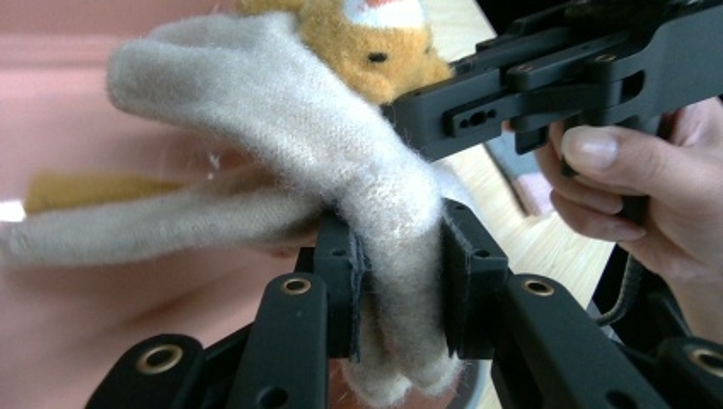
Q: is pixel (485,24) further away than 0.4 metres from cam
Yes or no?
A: Yes
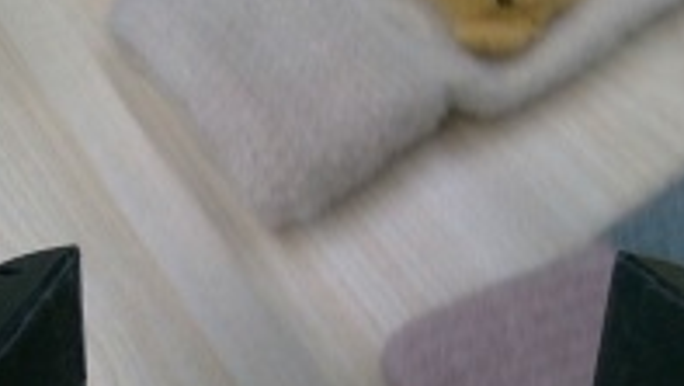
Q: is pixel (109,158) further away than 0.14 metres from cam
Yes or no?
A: Yes
